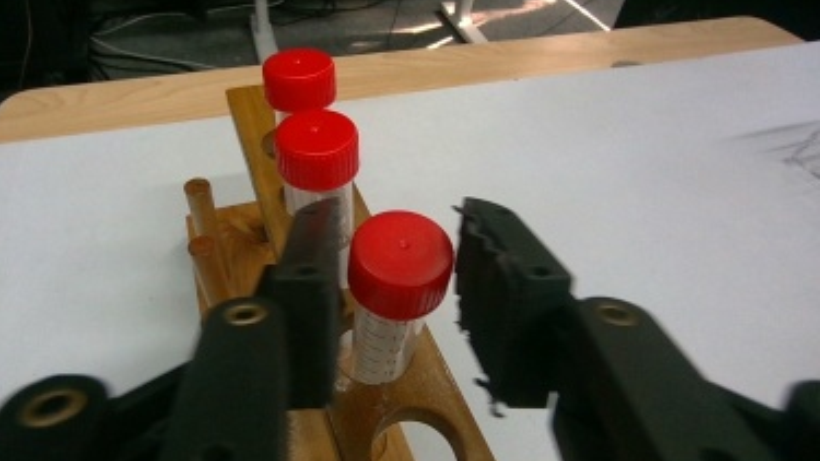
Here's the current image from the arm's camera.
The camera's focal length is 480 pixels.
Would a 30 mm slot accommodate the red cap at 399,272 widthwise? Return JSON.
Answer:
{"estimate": true}
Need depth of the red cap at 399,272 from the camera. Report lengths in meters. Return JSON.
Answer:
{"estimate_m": 0.083}
